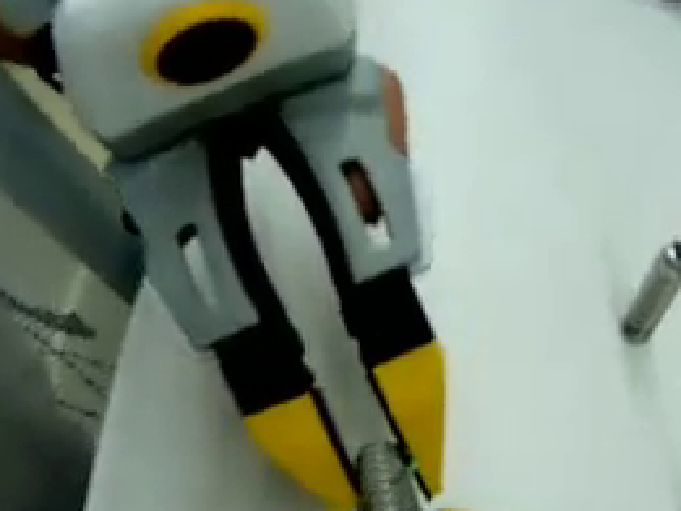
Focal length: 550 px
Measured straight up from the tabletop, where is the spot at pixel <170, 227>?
Measured up from the tabletop, the spot at pixel <170, 227> is at 10.5cm.

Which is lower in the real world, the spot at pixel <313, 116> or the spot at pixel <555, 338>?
The one that's lower is the spot at pixel <555, 338>.

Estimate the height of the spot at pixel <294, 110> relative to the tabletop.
Relative to the tabletop, the height of the spot at pixel <294, 110> is 12.0cm.

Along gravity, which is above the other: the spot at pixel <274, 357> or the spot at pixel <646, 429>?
Of the spot at pixel <274, 357> and the spot at pixel <646, 429>, the spot at pixel <274, 357> is higher.

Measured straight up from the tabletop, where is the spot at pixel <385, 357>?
The spot at pixel <385, 357> is 7.8cm above the tabletop.

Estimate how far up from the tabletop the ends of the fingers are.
The tool tip's height over the tabletop is 7.3cm.

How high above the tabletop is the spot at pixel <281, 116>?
Measured up from the tabletop, the spot at pixel <281, 116> is at 11.9cm.

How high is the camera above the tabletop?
The lens's height over the tabletop is 21.0cm.

